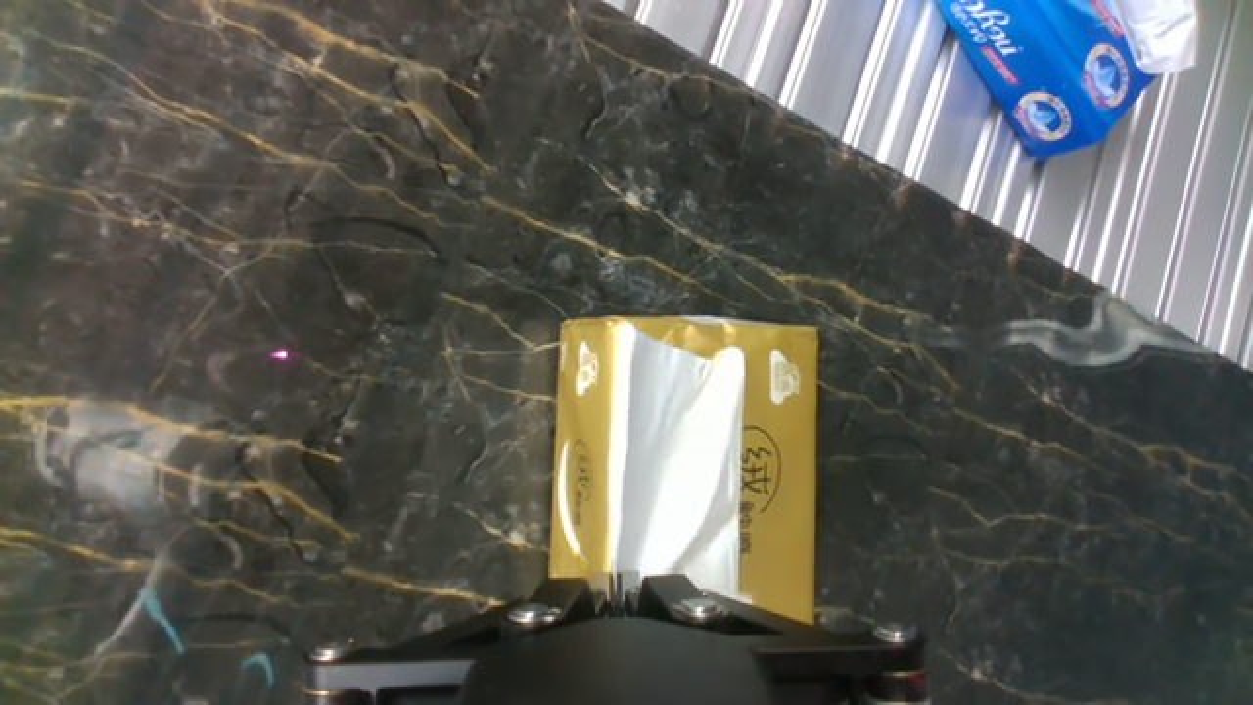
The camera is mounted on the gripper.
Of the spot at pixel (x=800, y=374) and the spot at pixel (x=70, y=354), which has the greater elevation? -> The spot at pixel (x=800, y=374)
